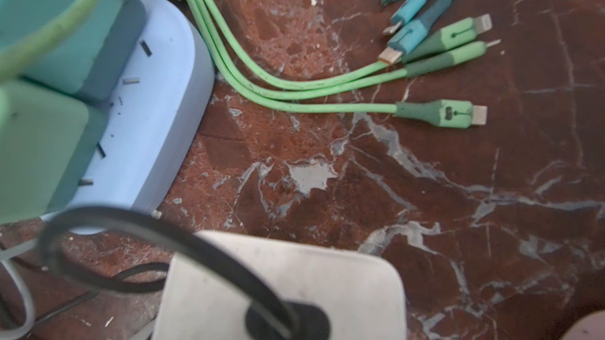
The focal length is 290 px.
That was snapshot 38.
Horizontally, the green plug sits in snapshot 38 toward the right.
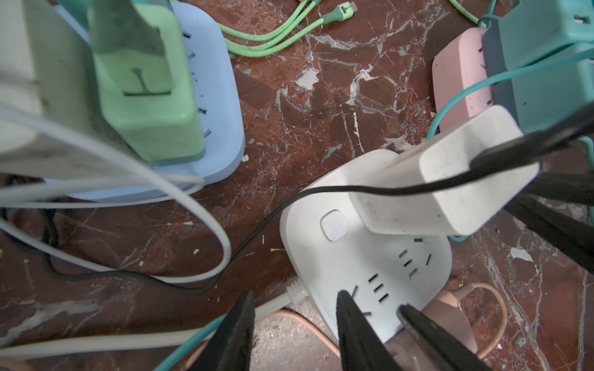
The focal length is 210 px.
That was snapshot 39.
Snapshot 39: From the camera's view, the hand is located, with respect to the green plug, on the right.
